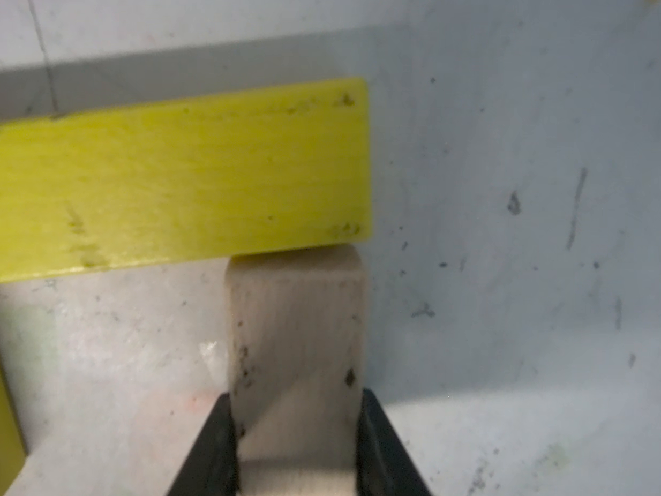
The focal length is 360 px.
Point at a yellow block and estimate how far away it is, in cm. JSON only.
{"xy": [230, 174], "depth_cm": 7.0}
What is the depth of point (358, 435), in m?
0.080
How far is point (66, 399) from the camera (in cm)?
9.7
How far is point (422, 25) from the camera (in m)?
0.075
